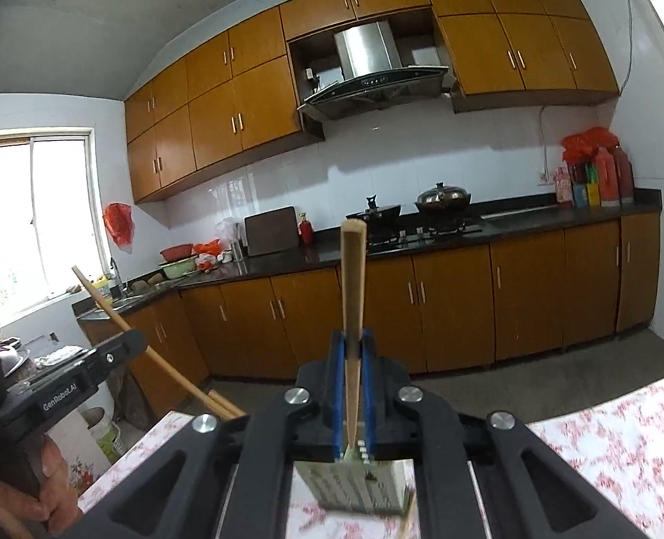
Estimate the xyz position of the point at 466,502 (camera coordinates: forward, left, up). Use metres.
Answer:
(0.039, -0.024, -0.044)

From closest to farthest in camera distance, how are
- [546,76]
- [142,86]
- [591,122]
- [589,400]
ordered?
[589,400] → [546,76] → [591,122] → [142,86]

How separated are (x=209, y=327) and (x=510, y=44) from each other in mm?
2564

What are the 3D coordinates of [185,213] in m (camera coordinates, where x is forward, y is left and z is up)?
(2.426, 1.320, 0.497)

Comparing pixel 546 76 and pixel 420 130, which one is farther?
pixel 420 130

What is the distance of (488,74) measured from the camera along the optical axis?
1.195 meters

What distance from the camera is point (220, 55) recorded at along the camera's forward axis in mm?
1571

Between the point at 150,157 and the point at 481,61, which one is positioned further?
the point at 150,157

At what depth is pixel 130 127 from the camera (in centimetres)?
194.8

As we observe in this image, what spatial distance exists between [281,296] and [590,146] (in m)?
2.094

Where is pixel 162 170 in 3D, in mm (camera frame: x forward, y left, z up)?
(1937, 1308, 746)

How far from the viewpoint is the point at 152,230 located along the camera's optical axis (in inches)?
91.78

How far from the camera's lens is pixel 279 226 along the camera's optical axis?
6.926ft

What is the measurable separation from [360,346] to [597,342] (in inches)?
77.35

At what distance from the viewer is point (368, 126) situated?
181.5cm

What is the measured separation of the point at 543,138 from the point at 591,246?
0.857 meters

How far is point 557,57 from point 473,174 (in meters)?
0.997

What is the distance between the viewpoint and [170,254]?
2.155 meters

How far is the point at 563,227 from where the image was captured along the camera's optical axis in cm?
112.1

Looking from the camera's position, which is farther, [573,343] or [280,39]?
[280,39]

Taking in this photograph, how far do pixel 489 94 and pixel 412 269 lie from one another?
1066mm

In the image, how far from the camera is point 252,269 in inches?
70.22

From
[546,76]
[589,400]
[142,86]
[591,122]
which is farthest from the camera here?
[142,86]
